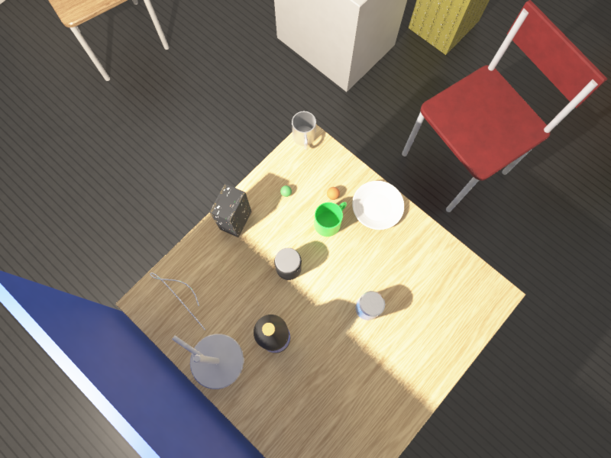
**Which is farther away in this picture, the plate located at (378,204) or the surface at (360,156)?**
The surface at (360,156)

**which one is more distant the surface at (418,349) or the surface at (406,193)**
The surface at (406,193)

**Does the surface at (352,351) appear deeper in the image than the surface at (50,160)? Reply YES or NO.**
NO

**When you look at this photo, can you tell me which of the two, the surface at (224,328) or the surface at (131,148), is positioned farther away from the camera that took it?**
The surface at (131,148)

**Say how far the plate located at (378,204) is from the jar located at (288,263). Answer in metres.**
0.38m

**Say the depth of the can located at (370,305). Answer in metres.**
1.34m

